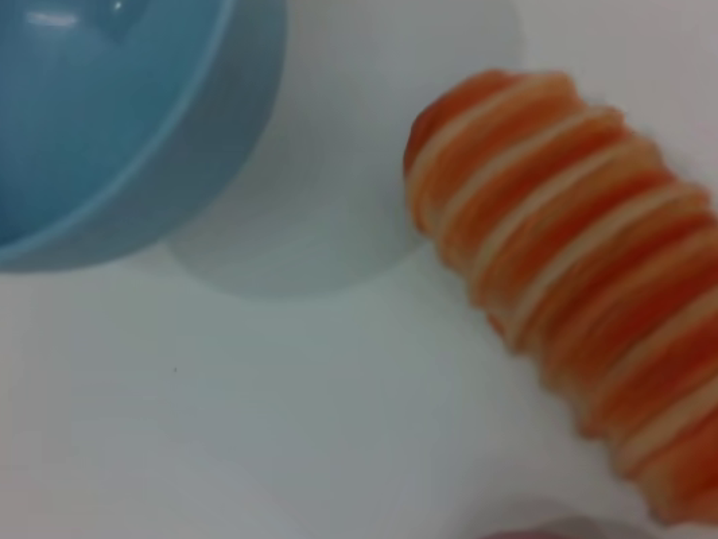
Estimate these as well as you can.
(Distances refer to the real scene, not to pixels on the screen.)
Q1. What is the Euclidean distance between point [680, 85] and point [387, 8]? Roughly is fine.
A1. The distance from point [680, 85] to point [387, 8] is 11 centimeters.

Q2. Which object, point [680, 85] or point [174, 411], has more distance to the camera?
A2. In this photo, of point [680, 85] and point [174, 411], the more distant one is point [174, 411].

Q3. From where this photo was taken, how far away is point [368, 81]? Roughly is fine.
A3. Seen from the camera, point [368, 81] lies at a depth of 29 centimeters.

Q4. does point [139, 465] exceed 10 centimeters in distance from the camera
A4. yes

